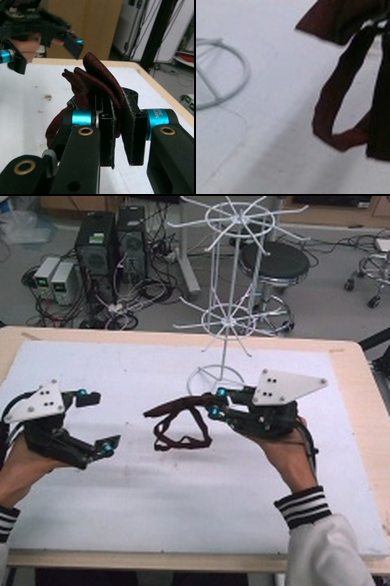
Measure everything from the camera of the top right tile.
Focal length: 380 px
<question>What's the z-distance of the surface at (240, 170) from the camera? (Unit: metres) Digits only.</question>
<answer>0.296</answer>
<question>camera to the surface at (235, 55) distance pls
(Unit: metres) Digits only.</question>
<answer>0.432</answer>
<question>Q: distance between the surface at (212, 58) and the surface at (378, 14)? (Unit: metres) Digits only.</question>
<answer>0.293</answer>
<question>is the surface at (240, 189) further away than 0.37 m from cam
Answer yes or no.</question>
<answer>No</answer>
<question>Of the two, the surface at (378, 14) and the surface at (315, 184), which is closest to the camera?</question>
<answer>surface at (378, 14)</answer>
